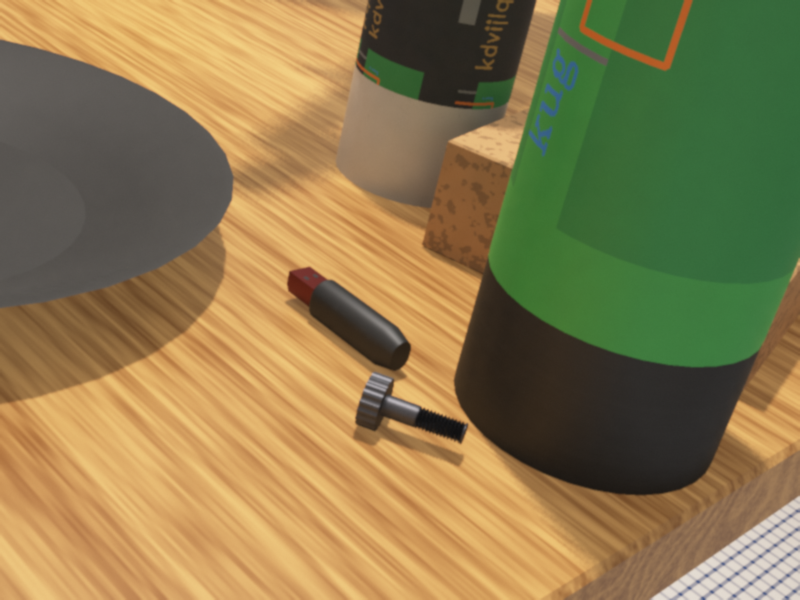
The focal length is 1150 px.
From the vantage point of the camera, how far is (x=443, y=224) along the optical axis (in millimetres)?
391

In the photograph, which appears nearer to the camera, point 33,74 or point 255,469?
point 255,469

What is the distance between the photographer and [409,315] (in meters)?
0.354

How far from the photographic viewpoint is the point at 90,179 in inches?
14.76

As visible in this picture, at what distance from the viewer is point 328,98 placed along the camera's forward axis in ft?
1.680

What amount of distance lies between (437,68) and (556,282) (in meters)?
0.150

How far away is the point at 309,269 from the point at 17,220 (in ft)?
0.291

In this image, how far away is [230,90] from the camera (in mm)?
494

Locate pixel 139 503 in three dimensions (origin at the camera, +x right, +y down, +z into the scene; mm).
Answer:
(-57, 45, 253)

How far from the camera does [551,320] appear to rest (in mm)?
281

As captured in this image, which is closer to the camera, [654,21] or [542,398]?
[654,21]

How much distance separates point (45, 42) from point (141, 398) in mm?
264

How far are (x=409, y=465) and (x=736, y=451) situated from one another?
0.331 ft

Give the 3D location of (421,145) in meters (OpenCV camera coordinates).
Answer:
(0.008, -0.056, 0.417)

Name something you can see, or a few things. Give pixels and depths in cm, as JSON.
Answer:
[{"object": "bolt", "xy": [402, 411], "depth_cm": 29.1}]

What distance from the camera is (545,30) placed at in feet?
2.318

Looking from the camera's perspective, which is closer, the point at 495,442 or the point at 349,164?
the point at 495,442

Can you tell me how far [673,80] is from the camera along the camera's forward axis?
0.810 feet
